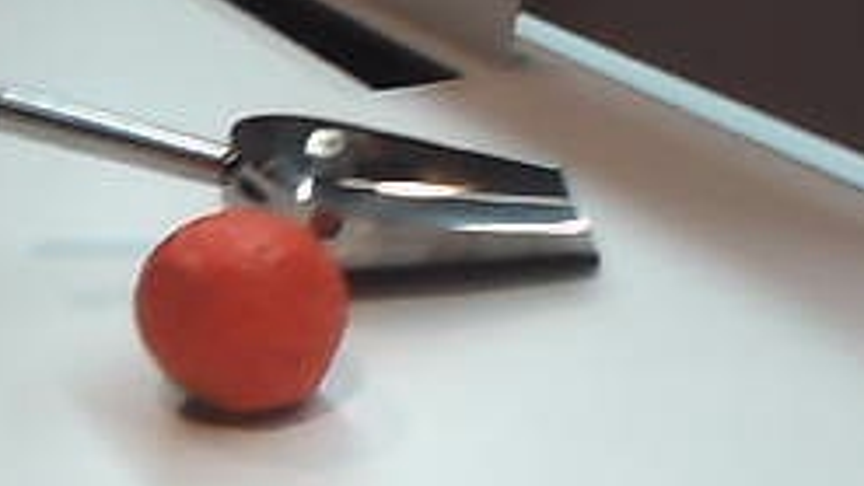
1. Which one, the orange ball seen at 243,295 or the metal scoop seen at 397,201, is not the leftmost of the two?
The metal scoop
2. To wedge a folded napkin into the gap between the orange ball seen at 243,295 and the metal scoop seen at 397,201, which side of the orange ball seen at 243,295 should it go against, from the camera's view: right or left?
Right
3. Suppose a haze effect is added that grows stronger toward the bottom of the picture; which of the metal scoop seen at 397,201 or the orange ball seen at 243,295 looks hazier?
The orange ball
